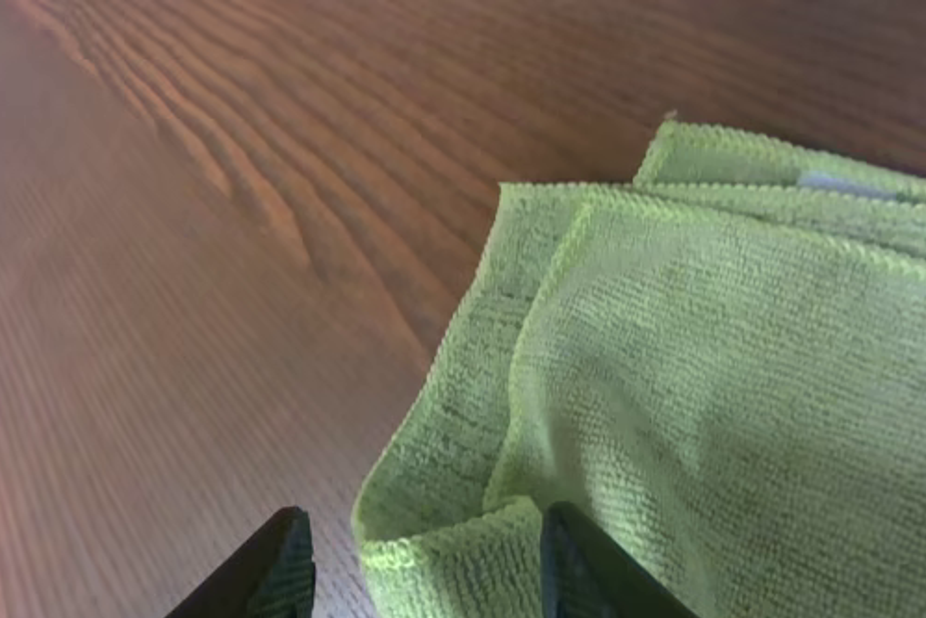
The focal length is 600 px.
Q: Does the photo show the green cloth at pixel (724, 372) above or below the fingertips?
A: above
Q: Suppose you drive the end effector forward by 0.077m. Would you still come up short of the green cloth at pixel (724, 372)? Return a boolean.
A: false
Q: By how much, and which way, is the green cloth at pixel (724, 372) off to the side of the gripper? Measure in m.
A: right 0.073m
